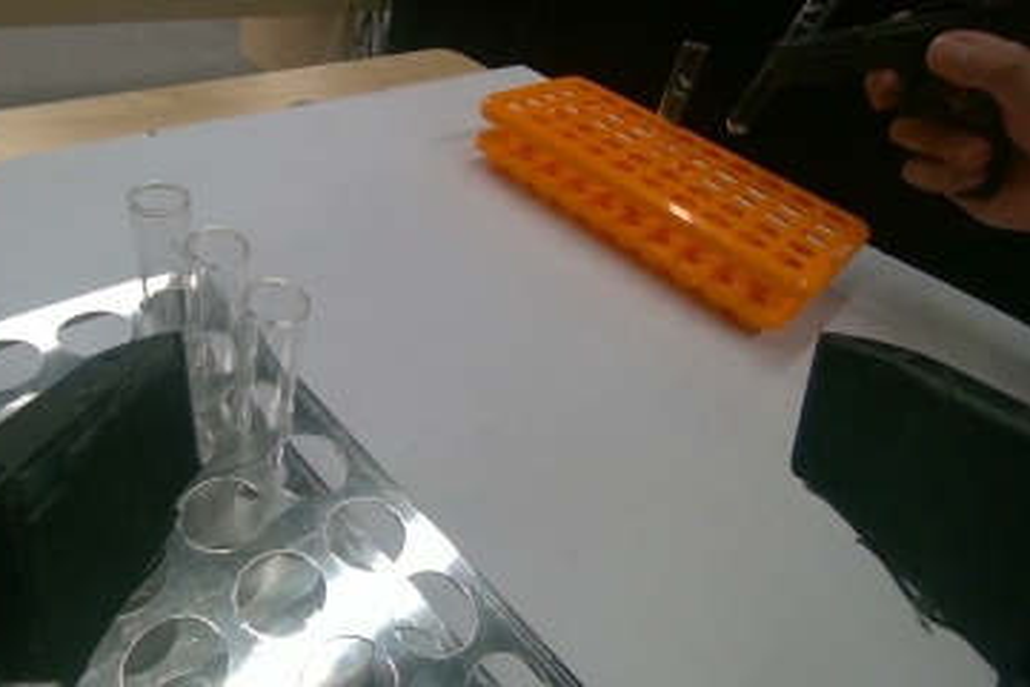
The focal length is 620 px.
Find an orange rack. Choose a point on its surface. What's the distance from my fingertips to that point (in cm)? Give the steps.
Where the fingertips would meet: at (485, 379), depth ≈ 11.2 cm
Orange rack: at (748, 239), depth ≈ 35.5 cm
Ahead = object depth - fingertip depth = 35.5 - 11.2 = 24.3 cm
Right of the fingertips ≈ 17.5 cm
Down from the fingertips ≈ -6.6 cm
Straight-line distance = √(ahead² + right² + down²) = √(24.3² + 17.5² + (-6.6)²) = 30.7 cm
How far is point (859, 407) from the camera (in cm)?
8.0
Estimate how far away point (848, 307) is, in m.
0.408
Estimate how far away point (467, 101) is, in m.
0.540
